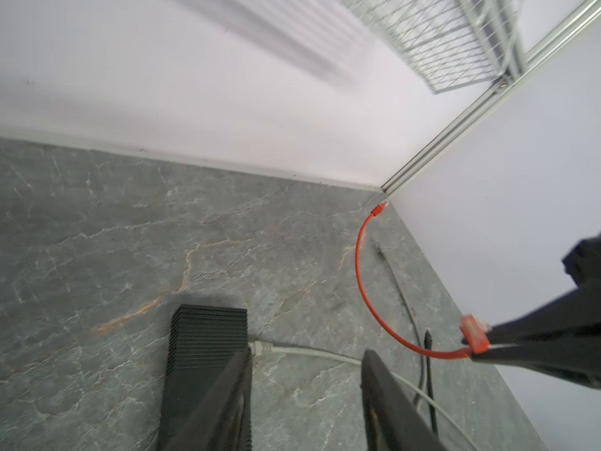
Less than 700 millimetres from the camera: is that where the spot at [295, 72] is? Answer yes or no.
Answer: yes
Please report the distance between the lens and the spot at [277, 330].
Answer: 30.7 centimetres from the camera.
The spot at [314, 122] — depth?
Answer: The spot at [314, 122] sits about 46.1 centimetres away.
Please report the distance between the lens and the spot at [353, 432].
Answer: Its depth is about 29.3 centimetres.
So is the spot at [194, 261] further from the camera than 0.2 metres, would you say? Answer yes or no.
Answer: yes
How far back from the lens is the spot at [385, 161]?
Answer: I'd say 70.4 centimetres.
